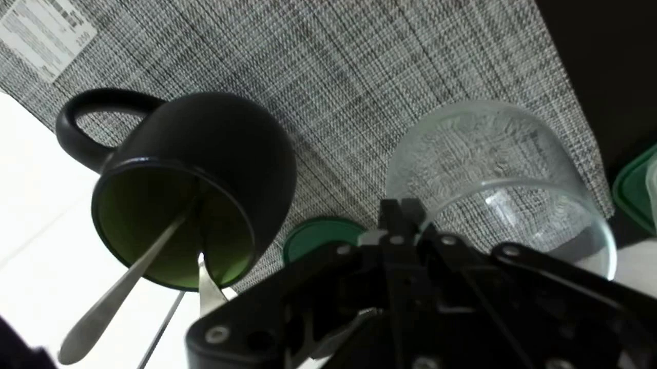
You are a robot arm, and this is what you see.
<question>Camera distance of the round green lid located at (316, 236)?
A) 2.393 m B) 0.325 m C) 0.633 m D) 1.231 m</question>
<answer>B)</answer>
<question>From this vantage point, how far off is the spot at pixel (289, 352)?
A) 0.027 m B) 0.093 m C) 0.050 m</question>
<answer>B)</answer>
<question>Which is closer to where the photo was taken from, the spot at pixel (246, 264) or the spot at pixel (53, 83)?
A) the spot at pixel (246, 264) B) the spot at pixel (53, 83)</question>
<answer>A)</answer>
